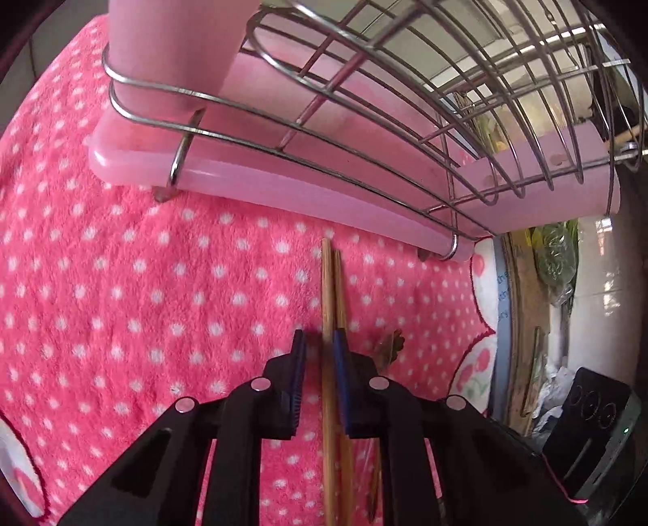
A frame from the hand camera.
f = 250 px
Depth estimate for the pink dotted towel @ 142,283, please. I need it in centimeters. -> The camera is 9.4 centimeters from the pink dotted towel @ 142,283.
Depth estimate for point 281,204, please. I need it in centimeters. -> The camera is 10.5 centimeters from point 281,204.
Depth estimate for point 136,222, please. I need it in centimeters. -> The camera is 9.5 centimeters from point 136,222.
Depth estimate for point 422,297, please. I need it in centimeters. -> The camera is 19.1 centimeters from point 422,297.
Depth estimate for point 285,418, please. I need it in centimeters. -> The camera is 6.8 centimeters from point 285,418.
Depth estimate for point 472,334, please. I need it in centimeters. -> The camera is 22.8 centimeters from point 472,334.
